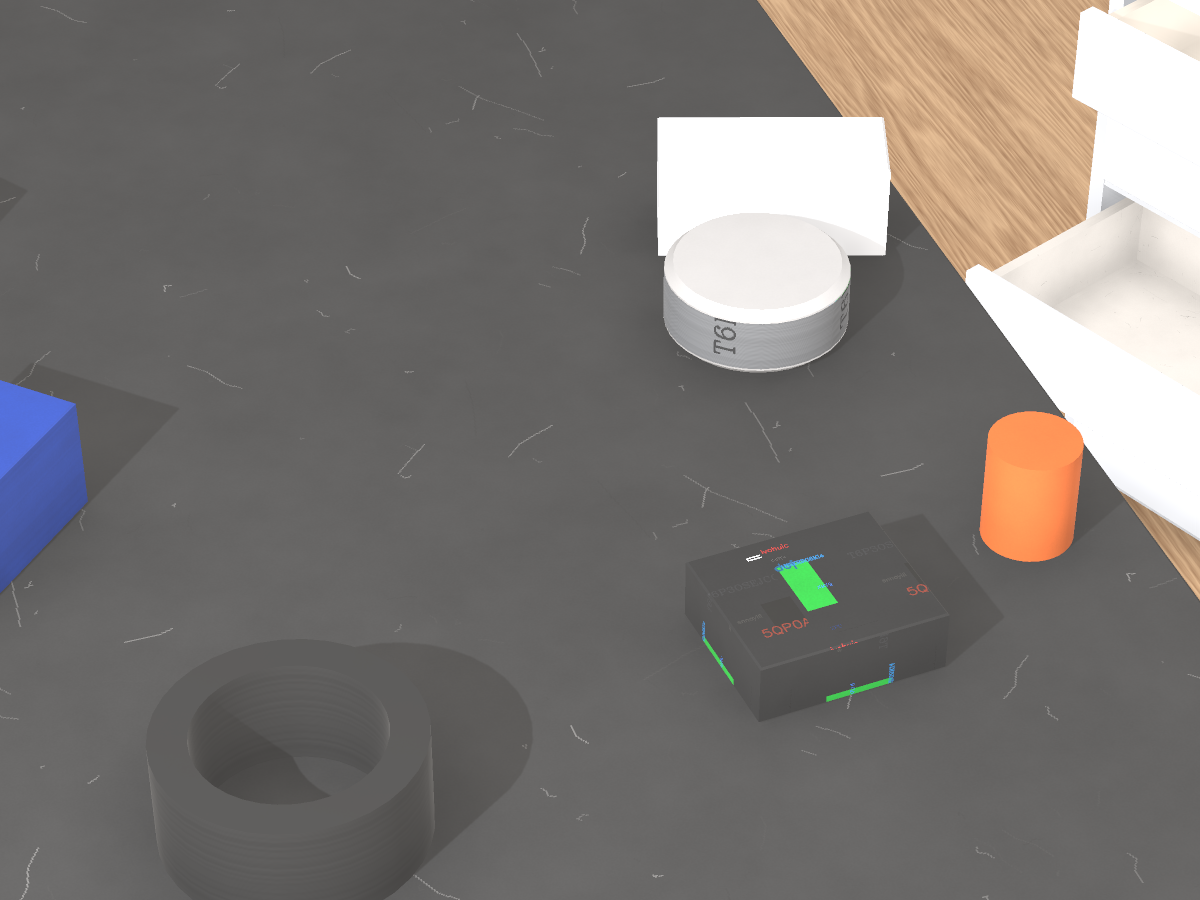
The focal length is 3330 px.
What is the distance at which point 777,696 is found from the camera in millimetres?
1317

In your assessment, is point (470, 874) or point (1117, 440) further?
point (1117, 440)

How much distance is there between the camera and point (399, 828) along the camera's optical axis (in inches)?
48.56

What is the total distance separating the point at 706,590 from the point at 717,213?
0.275m

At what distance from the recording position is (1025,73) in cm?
293.5

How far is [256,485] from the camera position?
1440 millimetres

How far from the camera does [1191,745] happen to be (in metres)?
1.312

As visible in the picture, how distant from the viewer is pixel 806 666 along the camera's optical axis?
4.309ft

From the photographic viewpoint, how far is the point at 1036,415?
1.398m

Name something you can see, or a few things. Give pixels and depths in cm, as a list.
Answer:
- block [776, 175]: 154.6 cm
- cylinder [1031, 486]: 137.5 cm

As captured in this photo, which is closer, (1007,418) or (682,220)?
(1007,418)

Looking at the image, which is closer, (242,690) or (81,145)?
(242,690)

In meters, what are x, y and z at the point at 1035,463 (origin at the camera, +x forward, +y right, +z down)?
(1.373, 0.180, 0.006)

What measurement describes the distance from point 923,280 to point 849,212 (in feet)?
0.155

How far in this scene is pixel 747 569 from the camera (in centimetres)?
135.1

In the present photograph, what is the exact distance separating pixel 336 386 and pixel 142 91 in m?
0.273

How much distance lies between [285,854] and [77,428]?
270 mm

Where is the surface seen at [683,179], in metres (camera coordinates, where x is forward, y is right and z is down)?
(1.547, 0.039, -0.126)
